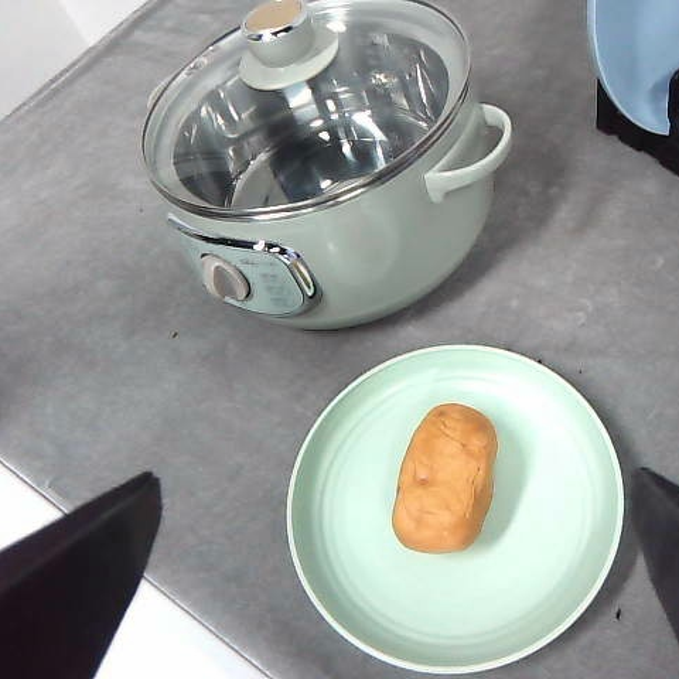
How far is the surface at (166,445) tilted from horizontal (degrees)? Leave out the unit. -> 0
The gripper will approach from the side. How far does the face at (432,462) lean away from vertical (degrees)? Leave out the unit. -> 89
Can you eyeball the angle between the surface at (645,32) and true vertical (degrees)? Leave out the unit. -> 17
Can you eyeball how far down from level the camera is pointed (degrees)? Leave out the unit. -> 51
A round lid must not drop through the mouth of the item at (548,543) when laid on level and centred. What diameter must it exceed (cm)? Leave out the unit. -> 18.4
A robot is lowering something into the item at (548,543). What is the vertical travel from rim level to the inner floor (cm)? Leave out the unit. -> 2.0
